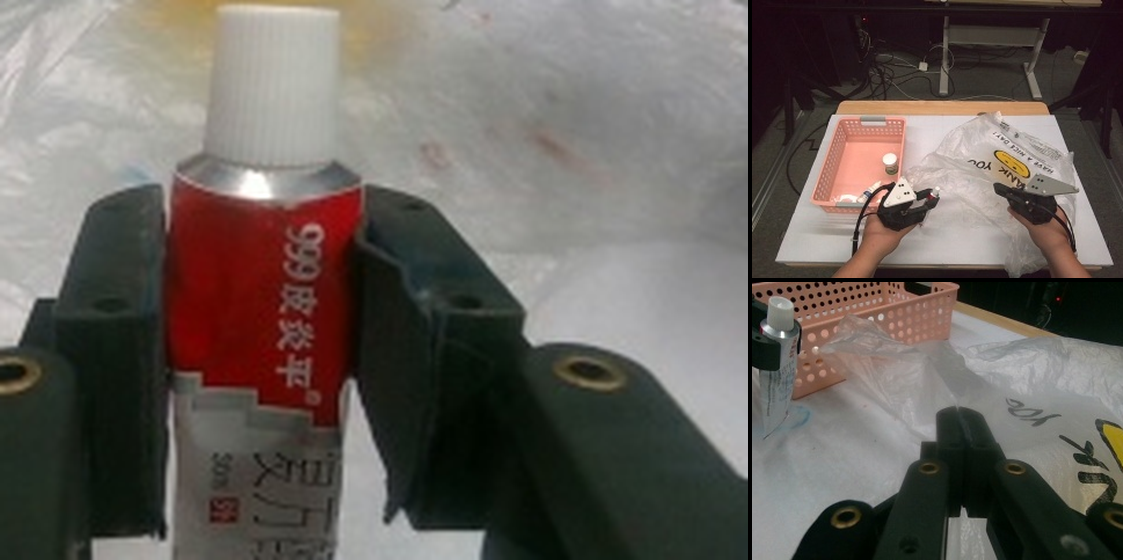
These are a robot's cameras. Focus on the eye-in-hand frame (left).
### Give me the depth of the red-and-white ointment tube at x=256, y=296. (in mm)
The red-and-white ointment tube at x=256, y=296 sits about 94 millimetres away.

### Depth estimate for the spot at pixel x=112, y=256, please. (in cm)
Approximately 8.9 centimetres.

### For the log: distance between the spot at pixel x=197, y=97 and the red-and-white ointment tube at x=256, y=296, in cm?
roughly 21.0 centimetres

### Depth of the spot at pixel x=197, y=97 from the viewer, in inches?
I'd estimate 11.3 inches.

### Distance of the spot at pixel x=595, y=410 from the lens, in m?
I'd estimate 0.075 metres.

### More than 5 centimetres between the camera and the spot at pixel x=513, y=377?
yes

